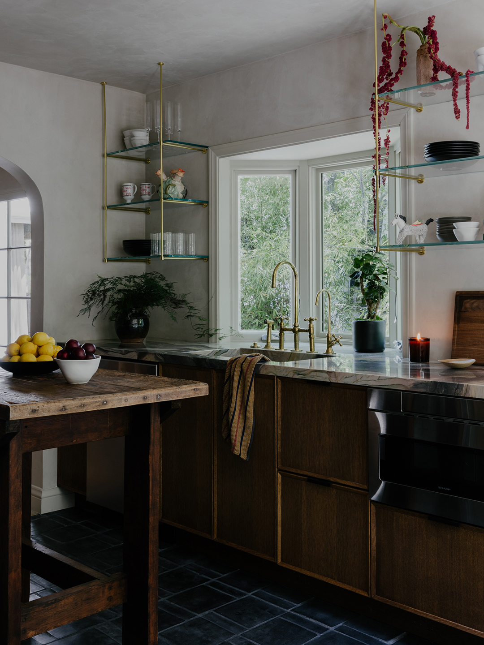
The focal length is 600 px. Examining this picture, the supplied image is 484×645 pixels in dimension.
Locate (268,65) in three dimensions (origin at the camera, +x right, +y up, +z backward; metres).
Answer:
(0.15, 1.49, -3.50)

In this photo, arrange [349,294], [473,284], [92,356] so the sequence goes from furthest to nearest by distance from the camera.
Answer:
[349,294], [473,284], [92,356]

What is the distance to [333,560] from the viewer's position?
8.12 ft

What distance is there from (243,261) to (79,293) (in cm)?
109

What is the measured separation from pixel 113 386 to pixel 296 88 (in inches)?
85.5

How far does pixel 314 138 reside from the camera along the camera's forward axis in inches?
129

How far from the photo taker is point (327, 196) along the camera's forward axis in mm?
3701

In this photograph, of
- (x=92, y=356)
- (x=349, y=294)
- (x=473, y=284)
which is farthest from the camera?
(x=349, y=294)

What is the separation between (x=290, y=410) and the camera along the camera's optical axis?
8.58 feet

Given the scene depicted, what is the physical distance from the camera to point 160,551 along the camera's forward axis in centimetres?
312

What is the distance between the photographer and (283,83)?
3.43m

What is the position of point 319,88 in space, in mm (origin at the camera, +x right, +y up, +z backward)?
(418, 1268, -3264)

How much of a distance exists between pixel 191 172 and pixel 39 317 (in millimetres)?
1347

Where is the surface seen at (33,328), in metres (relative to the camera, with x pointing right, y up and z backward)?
(-1.35, -0.04, -3.91)

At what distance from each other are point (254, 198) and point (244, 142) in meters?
0.41

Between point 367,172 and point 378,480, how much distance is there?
1912 millimetres

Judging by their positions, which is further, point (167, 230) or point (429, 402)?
point (167, 230)

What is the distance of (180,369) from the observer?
3.11 meters

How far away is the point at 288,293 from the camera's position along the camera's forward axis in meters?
3.84

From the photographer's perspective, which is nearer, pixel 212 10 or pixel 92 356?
pixel 92 356

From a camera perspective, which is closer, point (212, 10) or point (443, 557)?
point (443, 557)

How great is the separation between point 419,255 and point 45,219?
7.47 feet

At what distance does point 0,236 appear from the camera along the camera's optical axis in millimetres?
5438
